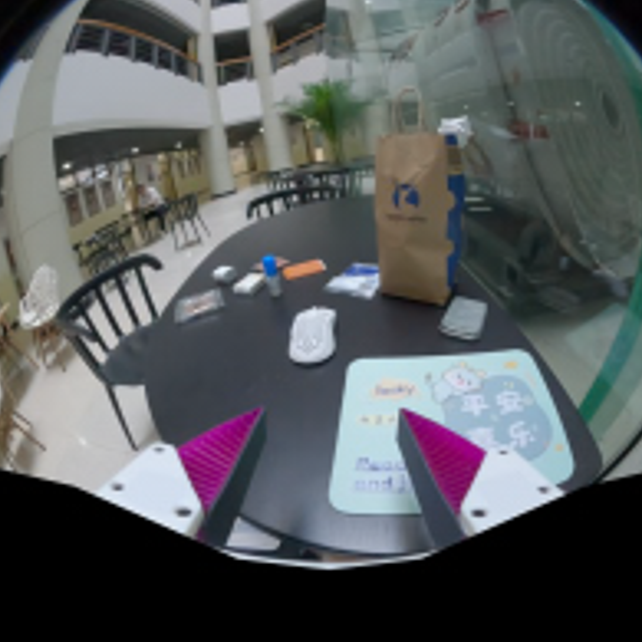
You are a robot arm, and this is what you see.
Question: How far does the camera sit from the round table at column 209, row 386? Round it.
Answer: Estimated at 39 cm.

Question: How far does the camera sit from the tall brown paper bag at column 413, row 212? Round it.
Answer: Estimated at 40 cm.

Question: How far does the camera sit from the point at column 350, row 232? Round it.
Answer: Estimated at 88 cm.

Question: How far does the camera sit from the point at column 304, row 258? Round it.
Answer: Estimated at 75 cm.

